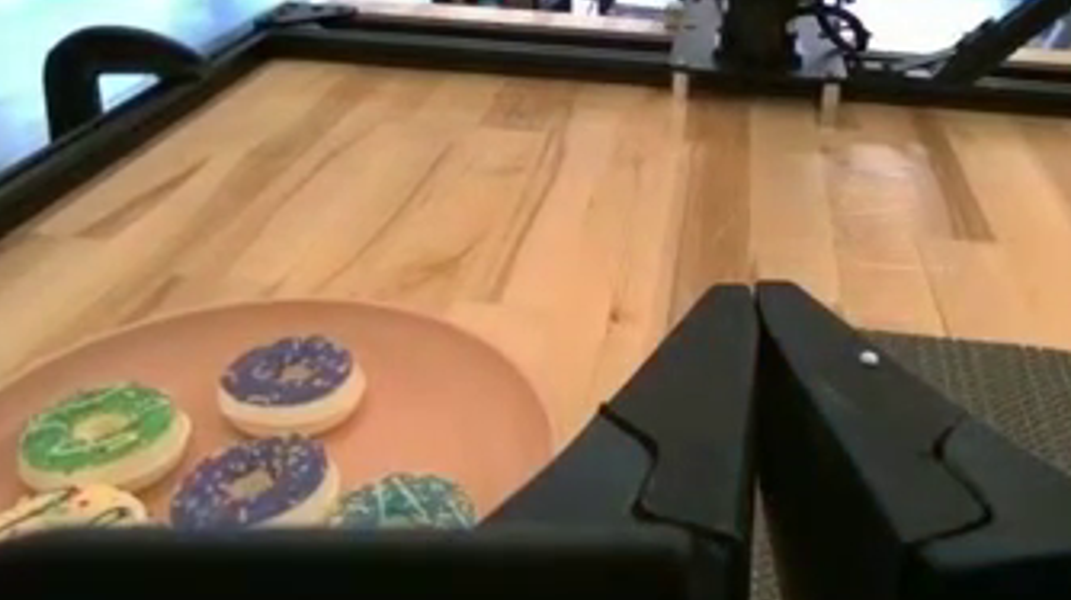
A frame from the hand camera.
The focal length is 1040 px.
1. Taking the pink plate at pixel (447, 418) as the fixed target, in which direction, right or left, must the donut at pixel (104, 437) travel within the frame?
Right
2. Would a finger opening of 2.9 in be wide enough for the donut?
Yep
